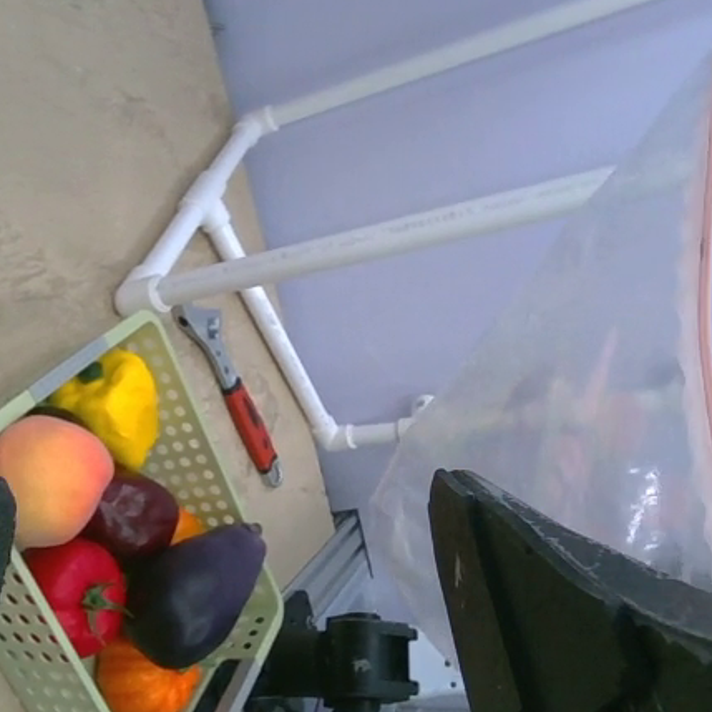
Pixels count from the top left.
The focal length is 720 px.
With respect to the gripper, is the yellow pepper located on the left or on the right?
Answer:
left
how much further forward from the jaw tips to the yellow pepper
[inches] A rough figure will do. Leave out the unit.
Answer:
9
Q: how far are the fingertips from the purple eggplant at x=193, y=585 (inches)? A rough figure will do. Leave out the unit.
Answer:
14
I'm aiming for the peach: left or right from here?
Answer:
left
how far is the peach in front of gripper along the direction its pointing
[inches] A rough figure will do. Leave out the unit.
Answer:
5
